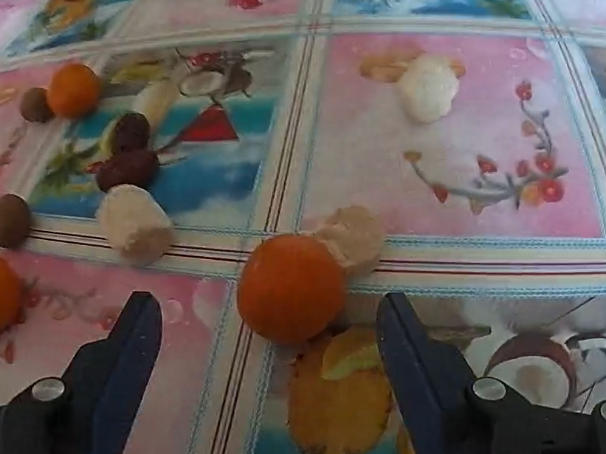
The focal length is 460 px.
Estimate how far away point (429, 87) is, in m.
0.179
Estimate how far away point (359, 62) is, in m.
0.224
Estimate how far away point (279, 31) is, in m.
0.254
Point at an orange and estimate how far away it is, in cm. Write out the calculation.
Pixel: (292, 287)
Endpoints: (250, 328), (328, 250)
Span in pixels = √((328 − 250)² + (328 − 250)²) = 110 px
Real span ≈ 3.3 cm
Distance = focal length × real span ÷ span in pixels = 460 × 3.3 ÷ 110 = 13.8 cm
